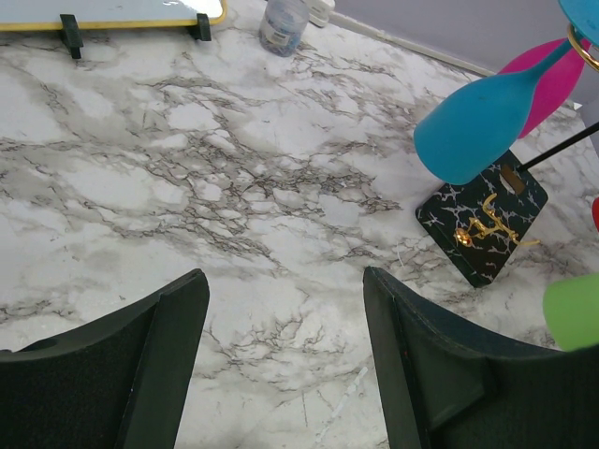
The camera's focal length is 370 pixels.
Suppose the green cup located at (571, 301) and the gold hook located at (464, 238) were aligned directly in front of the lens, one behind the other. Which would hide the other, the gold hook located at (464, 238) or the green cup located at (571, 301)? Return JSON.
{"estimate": "the green cup"}
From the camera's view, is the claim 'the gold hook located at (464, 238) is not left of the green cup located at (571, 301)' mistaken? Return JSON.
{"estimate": "yes"}
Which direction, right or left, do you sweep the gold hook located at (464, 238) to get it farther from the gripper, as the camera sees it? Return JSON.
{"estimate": "right"}
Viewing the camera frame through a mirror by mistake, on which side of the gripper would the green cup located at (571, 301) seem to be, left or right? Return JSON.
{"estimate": "left"}
